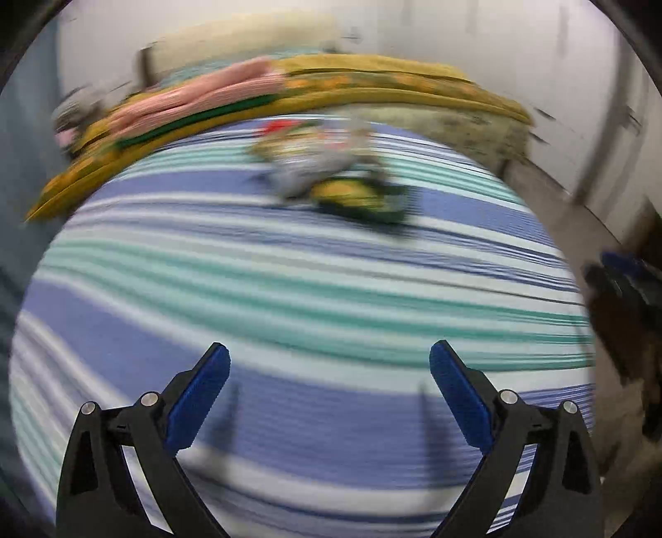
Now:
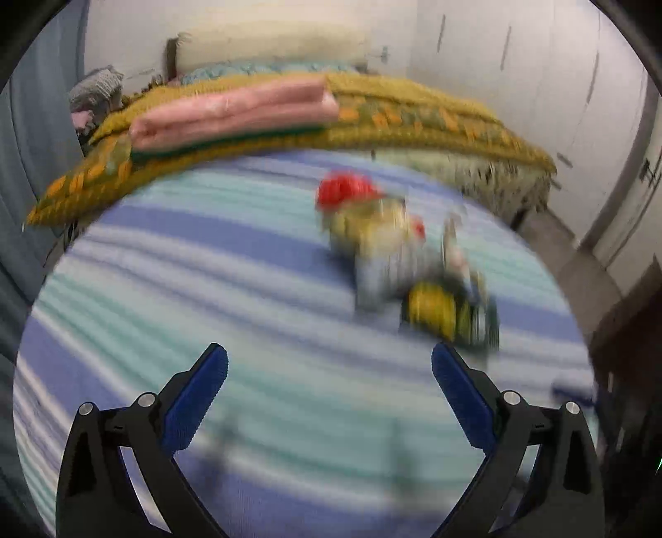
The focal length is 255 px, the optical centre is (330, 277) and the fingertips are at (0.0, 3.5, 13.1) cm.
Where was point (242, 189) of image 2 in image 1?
[200, 152]
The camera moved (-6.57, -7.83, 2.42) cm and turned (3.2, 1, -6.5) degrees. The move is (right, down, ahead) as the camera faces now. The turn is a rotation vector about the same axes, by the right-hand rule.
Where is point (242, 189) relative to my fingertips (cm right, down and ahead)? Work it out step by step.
Same point in image 1: (200, 152)
Lens distortion: too large to triangulate
Depth by eye ≈ 29.2 cm
Right of the camera ≈ -11.1 cm
Down from the camera ≈ -11.0 cm
Offset = (right, down, depth) − fingertips = (-11.1, -11.0, 29.2) − (0.0, 3.5, 13.1) = (-11.1, -14.5, 16.1) cm
Between the fingers? no
